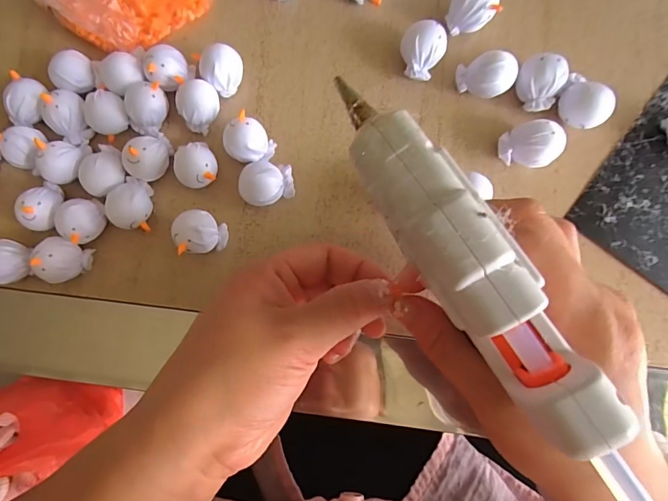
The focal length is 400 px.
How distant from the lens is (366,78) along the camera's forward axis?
0.846 ft

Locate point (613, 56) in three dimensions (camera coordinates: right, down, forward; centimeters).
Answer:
(17.1, -12.2, 27.2)

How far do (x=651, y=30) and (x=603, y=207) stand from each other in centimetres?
12.2

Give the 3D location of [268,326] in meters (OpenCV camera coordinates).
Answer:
(-0.026, 0.029, 0.154)

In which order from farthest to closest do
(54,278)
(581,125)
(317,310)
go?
(581,125), (54,278), (317,310)

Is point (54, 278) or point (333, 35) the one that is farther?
point (333, 35)

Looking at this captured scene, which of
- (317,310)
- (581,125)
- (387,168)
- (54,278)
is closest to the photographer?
(387,168)

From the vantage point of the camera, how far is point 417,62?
0.245 meters

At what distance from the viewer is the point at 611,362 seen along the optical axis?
14.3 cm

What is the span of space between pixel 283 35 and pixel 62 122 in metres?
0.148

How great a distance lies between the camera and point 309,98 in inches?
10.01

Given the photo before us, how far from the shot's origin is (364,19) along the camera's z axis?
262 mm

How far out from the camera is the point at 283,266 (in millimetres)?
181

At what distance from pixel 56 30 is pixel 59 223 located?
140 mm

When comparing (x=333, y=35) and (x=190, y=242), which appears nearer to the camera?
(x=190, y=242)

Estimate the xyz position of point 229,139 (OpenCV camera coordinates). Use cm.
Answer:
(-6.2, -6.5, 22.6)

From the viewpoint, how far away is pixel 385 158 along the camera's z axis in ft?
0.423

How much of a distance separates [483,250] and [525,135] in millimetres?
155

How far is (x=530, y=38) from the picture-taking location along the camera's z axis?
0.269 metres

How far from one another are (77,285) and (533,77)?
298 millimetres

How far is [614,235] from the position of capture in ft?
0.845

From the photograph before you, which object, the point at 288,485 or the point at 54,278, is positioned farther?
the point at 288,485

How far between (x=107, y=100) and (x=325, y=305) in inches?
7.01
